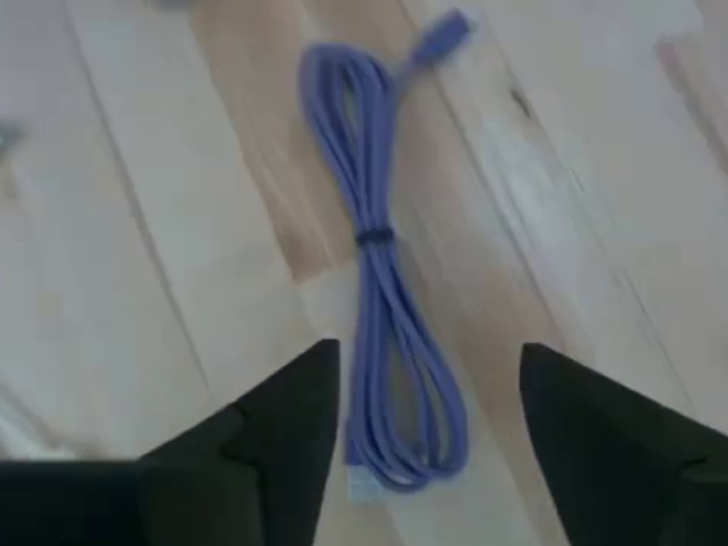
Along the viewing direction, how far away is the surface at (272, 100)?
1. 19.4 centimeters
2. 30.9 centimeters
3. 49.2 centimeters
1.
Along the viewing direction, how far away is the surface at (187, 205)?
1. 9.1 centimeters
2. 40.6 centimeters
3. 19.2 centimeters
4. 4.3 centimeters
3.
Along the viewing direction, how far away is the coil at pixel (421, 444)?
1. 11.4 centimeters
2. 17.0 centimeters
2.
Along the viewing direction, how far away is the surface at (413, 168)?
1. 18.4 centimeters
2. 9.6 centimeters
1.
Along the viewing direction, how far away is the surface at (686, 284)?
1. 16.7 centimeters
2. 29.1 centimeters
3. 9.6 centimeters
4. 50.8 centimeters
1.
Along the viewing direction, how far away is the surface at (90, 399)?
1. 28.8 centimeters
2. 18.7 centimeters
2.
